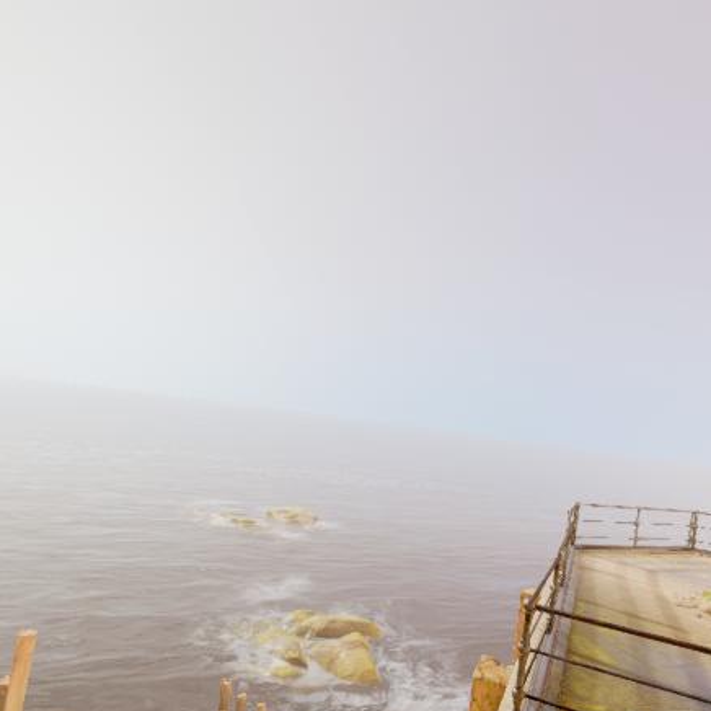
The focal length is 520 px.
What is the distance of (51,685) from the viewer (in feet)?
63.2

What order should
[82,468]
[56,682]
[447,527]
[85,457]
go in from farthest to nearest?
[85,457] > [82,468] > [447,527] > [56,682]

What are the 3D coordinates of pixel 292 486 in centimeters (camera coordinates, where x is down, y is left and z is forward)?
(1890, 845, 7361)

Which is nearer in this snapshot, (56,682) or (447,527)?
(56,682)

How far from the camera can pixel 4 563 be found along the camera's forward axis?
105 feet

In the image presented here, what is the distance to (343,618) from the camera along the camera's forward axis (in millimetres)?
23864

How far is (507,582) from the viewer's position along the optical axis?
121ft

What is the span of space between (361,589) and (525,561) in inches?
750

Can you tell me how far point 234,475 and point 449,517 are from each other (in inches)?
1331

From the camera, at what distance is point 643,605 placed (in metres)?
7.15

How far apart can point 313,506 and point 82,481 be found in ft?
83.4

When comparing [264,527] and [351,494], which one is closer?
[264,527]

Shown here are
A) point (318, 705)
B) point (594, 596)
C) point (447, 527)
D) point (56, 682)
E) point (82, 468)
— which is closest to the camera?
point (594, 596)

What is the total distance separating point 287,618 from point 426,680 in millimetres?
7285

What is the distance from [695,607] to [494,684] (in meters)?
4.52

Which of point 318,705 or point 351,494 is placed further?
point 351,494

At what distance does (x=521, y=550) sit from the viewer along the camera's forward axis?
4819cm

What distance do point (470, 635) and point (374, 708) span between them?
10254mm

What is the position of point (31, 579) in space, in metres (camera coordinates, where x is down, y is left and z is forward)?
(12.50, 17.52, 29.70)

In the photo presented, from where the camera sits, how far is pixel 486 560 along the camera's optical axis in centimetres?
4313

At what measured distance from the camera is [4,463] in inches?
2635

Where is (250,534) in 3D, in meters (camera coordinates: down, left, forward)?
(14.44, 8.15, 41.51)

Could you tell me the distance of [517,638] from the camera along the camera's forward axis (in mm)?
8531
